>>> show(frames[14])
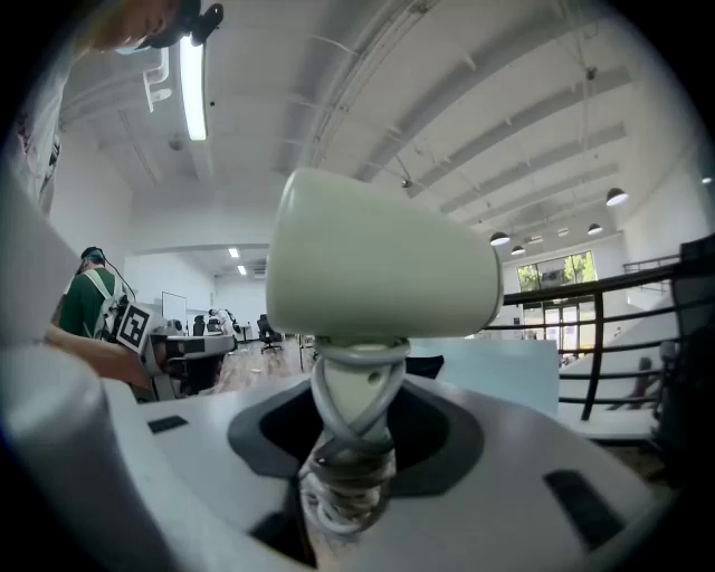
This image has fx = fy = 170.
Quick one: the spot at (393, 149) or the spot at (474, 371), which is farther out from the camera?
The spot at (393, 149).

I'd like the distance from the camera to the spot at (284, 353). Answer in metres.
~4.27 m.

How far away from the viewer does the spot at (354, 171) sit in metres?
~3.06 m.

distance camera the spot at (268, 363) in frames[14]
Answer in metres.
~3.45 m.

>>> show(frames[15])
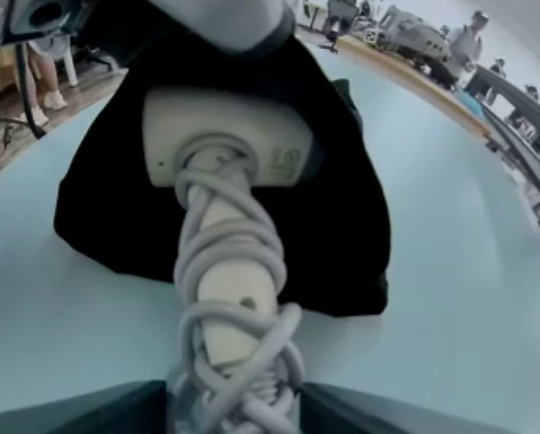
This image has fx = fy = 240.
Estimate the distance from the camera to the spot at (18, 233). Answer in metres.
~0.12 m.

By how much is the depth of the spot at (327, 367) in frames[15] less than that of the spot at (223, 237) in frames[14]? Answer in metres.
1.89 m.

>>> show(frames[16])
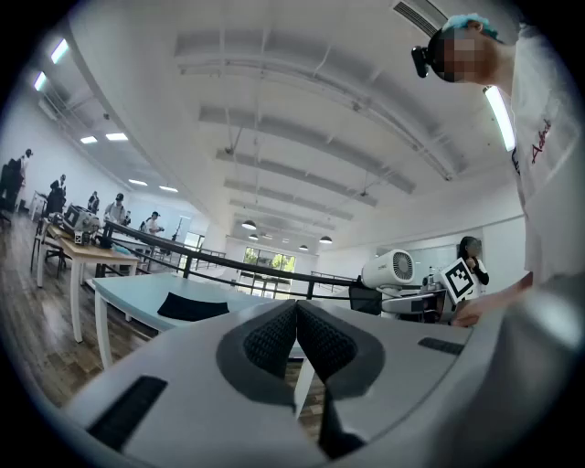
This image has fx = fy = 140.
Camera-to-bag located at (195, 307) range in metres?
~0.61 m.

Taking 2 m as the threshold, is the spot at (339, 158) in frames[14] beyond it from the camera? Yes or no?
Yes.

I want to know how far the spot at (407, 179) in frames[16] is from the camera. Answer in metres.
~3.14 m.

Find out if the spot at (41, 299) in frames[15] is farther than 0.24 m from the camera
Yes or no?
No.

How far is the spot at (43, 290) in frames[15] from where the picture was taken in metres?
~0.10 m.

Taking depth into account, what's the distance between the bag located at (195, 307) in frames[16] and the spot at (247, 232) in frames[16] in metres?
~6.59 m.

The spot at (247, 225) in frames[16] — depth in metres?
~4.91 m.

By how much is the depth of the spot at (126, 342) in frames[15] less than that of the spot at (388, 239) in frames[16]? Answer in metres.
4.36 m.

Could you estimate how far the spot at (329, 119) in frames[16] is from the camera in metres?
~2.22 m.

